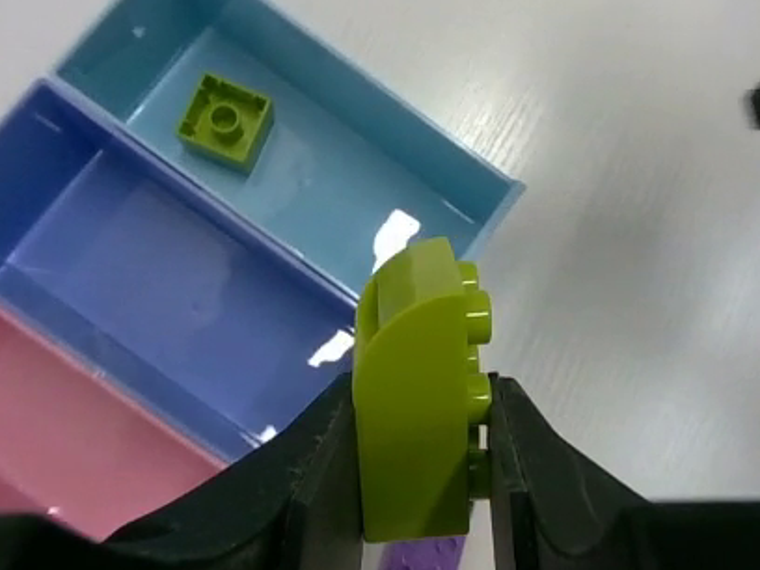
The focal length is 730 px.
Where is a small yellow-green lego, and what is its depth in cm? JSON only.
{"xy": [224, 125], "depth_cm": 32.9}
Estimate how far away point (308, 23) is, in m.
0.35
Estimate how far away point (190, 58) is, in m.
0.34
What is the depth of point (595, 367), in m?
0.35
